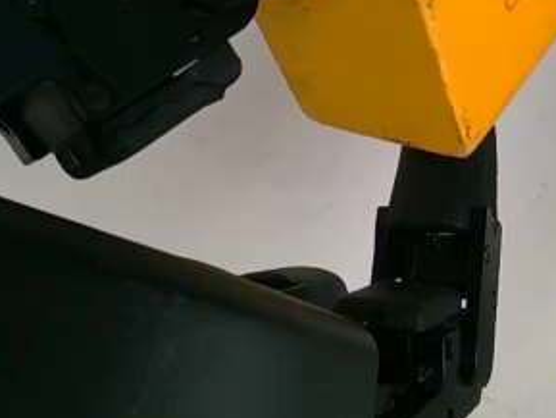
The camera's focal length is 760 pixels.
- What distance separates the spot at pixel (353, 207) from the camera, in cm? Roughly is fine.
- About 38 centimetres from the camera.
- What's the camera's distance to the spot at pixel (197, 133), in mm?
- Roughly 325 millimetres from the viewpoint.
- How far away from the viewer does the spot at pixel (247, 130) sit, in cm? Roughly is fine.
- I'd say 33 centimetres.
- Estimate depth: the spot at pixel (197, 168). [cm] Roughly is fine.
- 34 centimetres from the camera.
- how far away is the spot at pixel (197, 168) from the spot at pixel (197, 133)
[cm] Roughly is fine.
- approx 2 centimetres
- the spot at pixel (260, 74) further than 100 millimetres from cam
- yes
